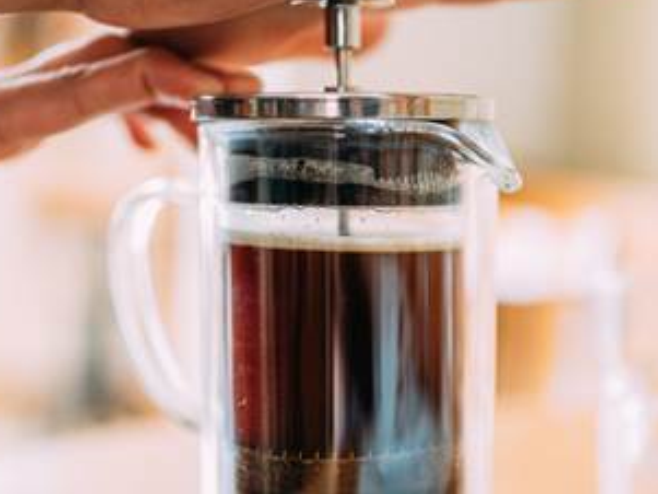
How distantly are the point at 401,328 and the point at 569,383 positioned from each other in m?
1.53

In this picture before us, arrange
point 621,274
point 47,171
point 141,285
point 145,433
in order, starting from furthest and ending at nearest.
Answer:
1. point 47,171
2. point 145,433
3. point 621,274
4. point 141,285

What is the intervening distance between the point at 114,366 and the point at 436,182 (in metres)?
3.18

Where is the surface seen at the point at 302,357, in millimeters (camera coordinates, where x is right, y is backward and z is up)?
(-11, -554, -45)

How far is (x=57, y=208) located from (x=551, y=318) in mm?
1621

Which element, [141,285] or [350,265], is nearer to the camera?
[350,265]

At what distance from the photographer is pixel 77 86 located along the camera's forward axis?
0.74 meters

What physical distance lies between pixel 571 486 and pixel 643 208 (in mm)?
1808

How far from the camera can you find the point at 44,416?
3.55m

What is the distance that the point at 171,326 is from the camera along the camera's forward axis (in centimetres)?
337

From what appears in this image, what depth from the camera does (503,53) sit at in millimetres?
3270

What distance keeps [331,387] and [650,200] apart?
2.14 meters

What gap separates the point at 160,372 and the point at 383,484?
154 mm

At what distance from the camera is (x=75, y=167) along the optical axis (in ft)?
11.6

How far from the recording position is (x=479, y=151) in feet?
1.78

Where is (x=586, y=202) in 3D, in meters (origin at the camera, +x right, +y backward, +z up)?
(0.53, -2.81, 0.09)

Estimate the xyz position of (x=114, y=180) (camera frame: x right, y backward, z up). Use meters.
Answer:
(-0.51, -3.29, 0.16)

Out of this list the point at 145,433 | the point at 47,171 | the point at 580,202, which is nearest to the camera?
the point at 145,433

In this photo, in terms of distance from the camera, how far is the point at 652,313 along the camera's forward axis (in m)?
0.81

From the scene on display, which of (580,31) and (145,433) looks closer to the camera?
(145,433)

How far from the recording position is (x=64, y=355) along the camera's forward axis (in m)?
3.72

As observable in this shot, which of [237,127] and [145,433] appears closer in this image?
[237,127]

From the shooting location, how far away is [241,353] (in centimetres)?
57
